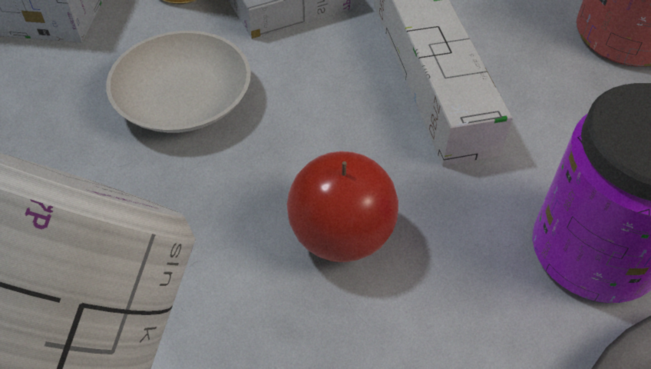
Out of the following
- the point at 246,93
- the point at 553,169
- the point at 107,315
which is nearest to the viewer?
the point at 107,315

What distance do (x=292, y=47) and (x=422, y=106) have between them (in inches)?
4.99

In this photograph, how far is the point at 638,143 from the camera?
35.0 centimetres

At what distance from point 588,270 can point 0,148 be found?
0.406 m

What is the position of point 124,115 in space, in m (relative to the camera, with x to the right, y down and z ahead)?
(-0.142, -0.048, 0.487)

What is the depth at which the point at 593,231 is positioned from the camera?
37.5cm

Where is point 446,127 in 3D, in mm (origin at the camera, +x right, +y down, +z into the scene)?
(82, -38, 465)

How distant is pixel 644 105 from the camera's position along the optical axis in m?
0.366

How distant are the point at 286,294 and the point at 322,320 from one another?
0.092 feet

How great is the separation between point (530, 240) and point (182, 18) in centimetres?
34.1

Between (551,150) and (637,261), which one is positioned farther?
(551,150)

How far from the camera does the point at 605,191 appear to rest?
1.162ft

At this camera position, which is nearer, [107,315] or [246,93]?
[107,315]

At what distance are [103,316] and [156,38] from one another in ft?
1.252

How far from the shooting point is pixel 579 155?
0.368 metres

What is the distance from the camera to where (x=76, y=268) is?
0.189 m

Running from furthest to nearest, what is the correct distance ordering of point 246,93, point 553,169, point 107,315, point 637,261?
point 246,93
point 553,169
point 637,261
point 107,315

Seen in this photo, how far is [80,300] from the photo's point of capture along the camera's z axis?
190 mm

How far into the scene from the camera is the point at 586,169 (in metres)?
0.362

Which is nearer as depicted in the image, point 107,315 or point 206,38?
point 107,315

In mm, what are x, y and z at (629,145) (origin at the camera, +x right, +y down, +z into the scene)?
(154, -20, 349)

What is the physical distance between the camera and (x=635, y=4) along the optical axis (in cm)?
50.8

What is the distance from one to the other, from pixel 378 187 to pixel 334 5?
238mm
